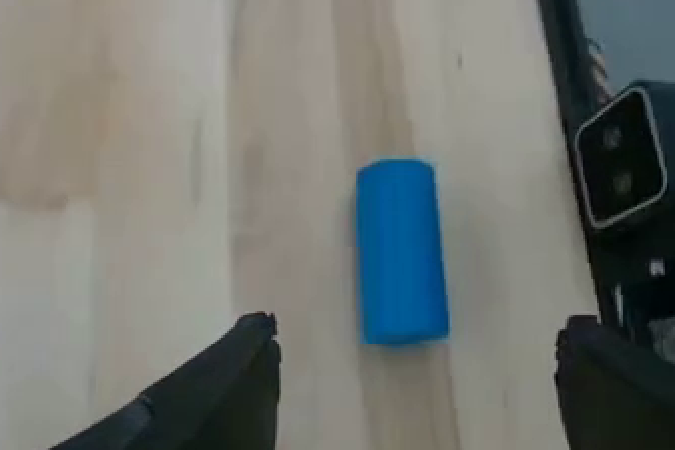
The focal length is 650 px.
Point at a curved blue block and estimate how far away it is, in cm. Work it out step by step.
Pixel: (398, 211)
Edge pixels: (393, 159), (407, 343)
Span in pixels = √((407 - 393)² + (343 - 159)²) = 185 px
Real span ≈ 6.3 cm
Distance = focal length × real span / span in pixels = 650 × 6.3 / 185 = 22.1 cm
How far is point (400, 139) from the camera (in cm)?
26.1
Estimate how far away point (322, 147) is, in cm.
25.3
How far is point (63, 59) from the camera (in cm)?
24.2
